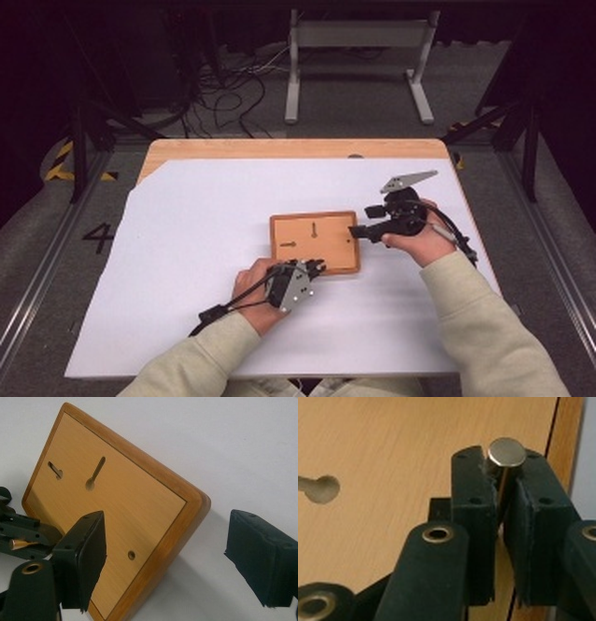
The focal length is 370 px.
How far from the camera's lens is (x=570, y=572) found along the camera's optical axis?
0.237 feet

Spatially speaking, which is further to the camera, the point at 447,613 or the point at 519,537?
the point at 519,537

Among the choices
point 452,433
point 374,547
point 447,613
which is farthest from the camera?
point 452,433

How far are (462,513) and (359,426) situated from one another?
0.075m

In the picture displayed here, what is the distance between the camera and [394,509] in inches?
4.66

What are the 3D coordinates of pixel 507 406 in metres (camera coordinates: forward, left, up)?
(0.142, -0.024, 0.041)

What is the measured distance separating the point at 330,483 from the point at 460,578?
0.077m

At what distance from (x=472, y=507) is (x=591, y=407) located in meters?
0.106

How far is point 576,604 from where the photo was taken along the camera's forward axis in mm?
72

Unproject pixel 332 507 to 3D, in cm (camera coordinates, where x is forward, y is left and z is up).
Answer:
(11.9, 3.6, 0.1)

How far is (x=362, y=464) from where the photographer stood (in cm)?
12.8

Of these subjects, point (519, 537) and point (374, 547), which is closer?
point (519, 537)

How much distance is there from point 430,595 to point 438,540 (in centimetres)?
1.5

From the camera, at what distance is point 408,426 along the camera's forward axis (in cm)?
13.7

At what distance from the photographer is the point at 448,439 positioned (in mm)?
135

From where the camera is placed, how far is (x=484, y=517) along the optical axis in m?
0.080

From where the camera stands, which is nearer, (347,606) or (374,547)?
(347,606)

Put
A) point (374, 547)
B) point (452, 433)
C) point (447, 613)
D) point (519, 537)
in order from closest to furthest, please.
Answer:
1. point (447, 613)
2. point (519, 537)
3. point (374, 547)
4. point (452, 433)

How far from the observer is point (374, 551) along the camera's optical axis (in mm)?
111

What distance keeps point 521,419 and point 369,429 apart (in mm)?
57

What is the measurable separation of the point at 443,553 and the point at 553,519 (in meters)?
0.026

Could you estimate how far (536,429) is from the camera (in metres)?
0.137

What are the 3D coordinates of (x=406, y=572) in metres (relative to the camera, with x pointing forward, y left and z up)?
(0.063, 0.007, -0.011)
